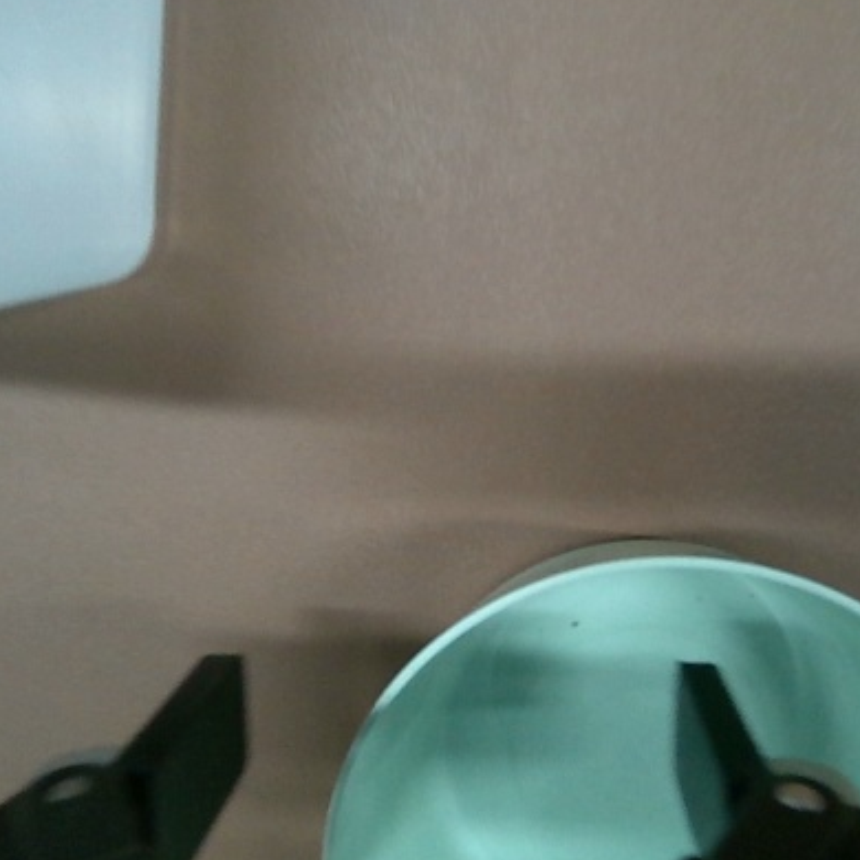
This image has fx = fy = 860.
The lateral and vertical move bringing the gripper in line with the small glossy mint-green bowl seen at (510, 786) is 9 millimeters to the right and 26 millimeters down.
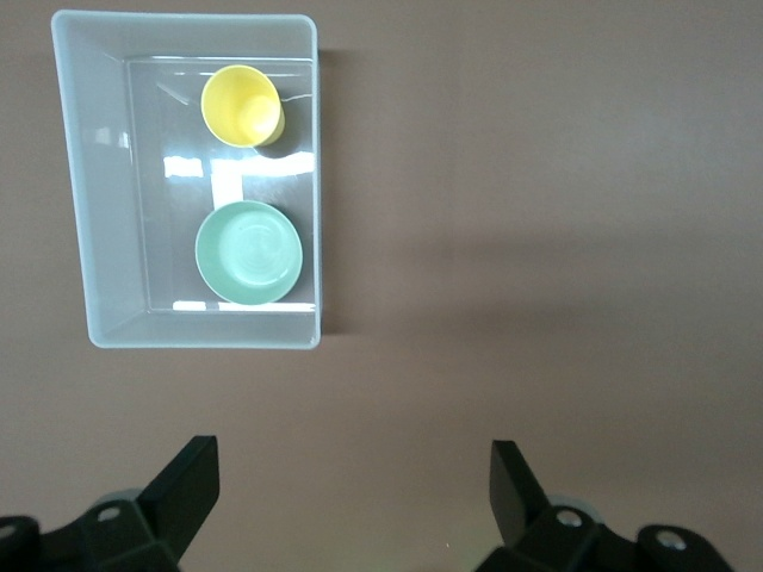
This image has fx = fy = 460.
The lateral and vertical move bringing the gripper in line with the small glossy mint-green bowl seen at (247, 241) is 158 millimeters to the left and 88 millimeters up.
